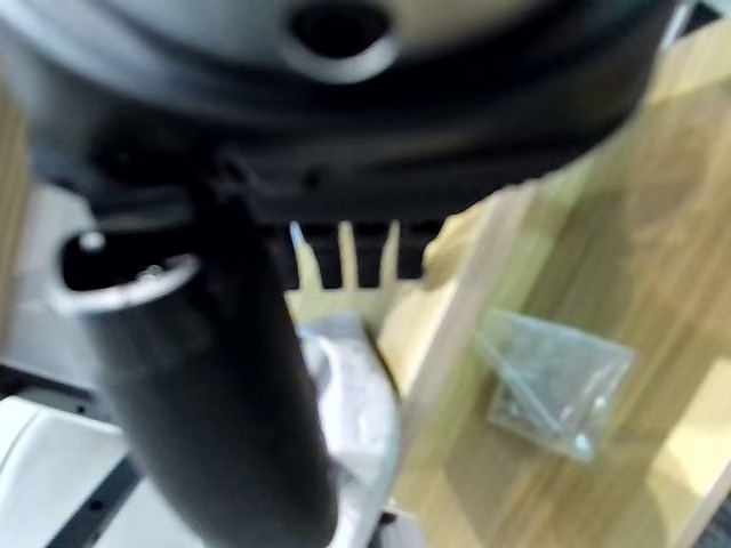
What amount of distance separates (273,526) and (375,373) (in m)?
0.067

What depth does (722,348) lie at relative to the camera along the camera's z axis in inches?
7.32

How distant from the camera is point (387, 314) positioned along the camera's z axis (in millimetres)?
176

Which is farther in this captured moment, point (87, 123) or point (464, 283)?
point (464, 283)

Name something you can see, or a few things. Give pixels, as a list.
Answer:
- pale slipper (355, 400)

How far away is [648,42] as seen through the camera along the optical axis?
0.042 m

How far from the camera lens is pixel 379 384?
0.136 m

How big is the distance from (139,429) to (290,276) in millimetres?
72

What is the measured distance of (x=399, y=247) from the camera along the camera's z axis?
0.419 feet

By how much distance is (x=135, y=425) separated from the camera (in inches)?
2.38

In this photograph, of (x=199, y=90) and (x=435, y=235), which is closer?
(x=199, y=90)

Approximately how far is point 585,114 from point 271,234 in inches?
2.54

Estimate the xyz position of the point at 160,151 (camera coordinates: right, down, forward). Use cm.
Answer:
(-3.0, -2.0, 5.0)

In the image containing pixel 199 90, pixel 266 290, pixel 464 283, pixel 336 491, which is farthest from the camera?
pixel 464 283

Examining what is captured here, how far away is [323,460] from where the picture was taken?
0.292ft

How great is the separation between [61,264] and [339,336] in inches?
5.36

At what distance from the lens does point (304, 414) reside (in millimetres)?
77

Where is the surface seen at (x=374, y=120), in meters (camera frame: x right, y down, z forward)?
(0.001, -0.022, 0.047)
